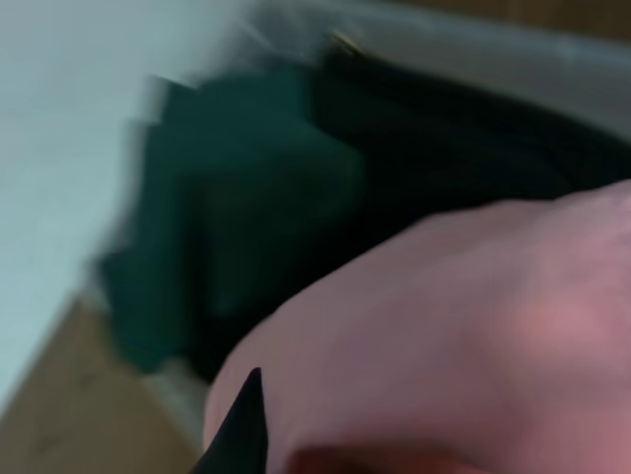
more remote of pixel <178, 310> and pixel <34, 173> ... Pixel <34, 173>
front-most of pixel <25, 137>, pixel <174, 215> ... Pixel <174, 215>
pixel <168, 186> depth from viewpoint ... 24.8 centimetres
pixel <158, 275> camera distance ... 25.0 centimetres
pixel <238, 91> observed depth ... 25.5 centimetres
